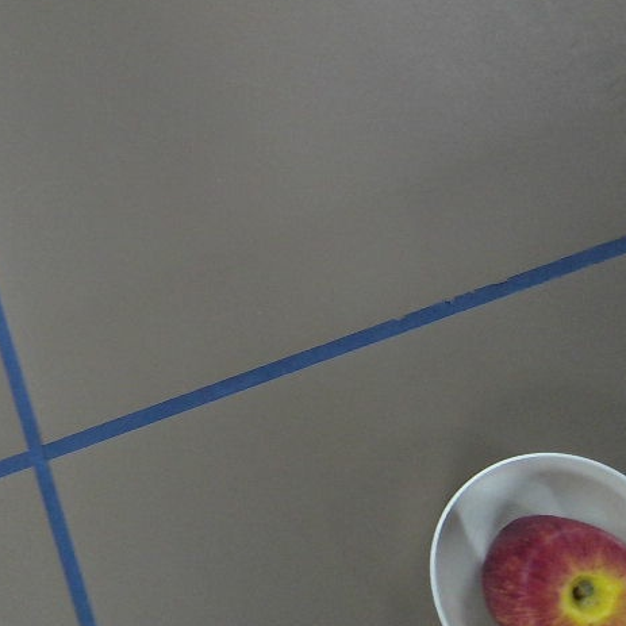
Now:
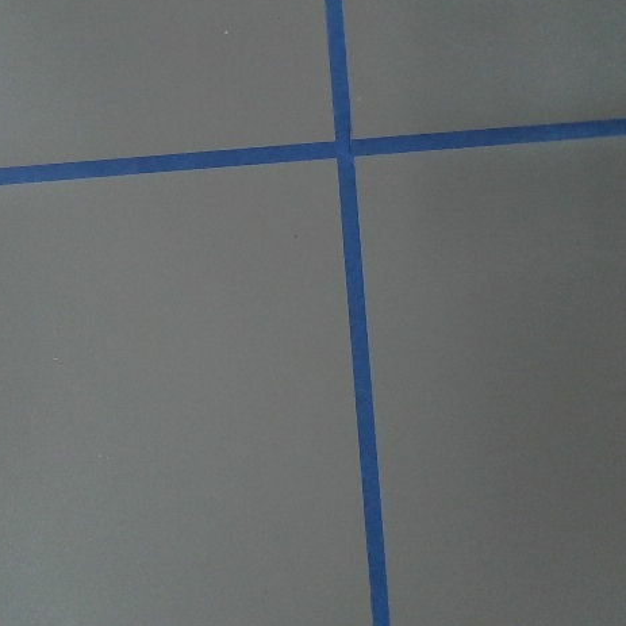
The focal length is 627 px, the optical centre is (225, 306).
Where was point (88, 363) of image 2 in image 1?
out of view
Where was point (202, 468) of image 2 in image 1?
out of view
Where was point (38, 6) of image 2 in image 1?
out of view
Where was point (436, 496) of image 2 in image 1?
out of view
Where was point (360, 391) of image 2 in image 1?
out of view
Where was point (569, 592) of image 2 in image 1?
out of view
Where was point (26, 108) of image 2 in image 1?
out of view
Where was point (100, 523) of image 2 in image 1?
out of view
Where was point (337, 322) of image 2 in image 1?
out of view
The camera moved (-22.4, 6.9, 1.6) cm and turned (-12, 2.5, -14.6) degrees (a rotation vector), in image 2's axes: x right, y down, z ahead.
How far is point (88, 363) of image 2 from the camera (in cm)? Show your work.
In image 1: out of view, so can't triangulate
Estimated depth ≈ 36.6 cm
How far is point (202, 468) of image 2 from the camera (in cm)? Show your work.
In image 1: out of view, so can't triangulate
Estimated depth ≈ 36.5 cm
